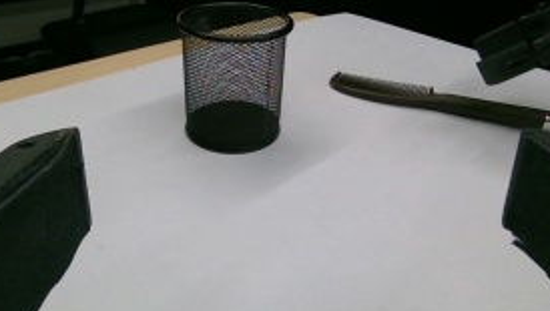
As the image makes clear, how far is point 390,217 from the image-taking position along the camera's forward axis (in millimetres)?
303

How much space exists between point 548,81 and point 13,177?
0.591 m

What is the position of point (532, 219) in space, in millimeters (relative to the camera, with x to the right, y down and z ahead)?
(54, 13, 92)

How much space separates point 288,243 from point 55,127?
23.2cm

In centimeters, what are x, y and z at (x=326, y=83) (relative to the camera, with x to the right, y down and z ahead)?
(5.6, -8.0, 48.2)

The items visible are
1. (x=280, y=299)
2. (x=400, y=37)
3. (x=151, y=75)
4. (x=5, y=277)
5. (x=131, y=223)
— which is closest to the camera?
(x=5, y=277)

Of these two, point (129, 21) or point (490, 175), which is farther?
point (129, 21)

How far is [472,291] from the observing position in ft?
0.828

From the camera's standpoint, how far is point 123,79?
45.9 cm

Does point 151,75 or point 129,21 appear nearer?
point 151,75

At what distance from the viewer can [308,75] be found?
0.496 m

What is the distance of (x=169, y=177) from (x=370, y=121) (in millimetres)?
198

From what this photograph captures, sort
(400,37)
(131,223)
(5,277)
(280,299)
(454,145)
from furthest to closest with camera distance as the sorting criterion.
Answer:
(400,37) > (454,145) > (131,223) > (280,299) > (5,277)

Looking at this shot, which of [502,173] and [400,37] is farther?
[400,37]

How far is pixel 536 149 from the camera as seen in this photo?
91 millimetres

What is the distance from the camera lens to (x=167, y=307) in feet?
0.759

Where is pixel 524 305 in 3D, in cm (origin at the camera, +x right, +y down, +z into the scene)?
(14.0, 8.4, 24.7)

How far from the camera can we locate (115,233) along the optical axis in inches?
10.76

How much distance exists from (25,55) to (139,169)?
2019mm

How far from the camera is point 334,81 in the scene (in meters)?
0.468

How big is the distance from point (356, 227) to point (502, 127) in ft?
0.728

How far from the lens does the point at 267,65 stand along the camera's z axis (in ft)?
1.059

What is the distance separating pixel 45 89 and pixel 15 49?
178.5cm
